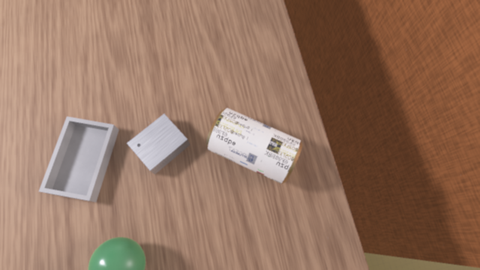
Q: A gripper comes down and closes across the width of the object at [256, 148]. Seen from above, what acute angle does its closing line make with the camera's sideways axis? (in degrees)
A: 68
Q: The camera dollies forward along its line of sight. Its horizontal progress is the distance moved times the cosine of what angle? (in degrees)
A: 72
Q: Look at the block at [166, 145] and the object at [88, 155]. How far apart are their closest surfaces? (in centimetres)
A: 2.9
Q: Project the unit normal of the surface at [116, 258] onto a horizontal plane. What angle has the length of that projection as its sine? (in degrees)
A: 23
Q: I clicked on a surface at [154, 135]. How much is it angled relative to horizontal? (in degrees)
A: 0
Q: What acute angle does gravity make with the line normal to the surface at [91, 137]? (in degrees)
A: 0
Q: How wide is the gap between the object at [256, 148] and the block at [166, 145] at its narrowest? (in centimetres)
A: 2.9
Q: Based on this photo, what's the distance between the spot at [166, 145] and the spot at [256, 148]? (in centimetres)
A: 13.1
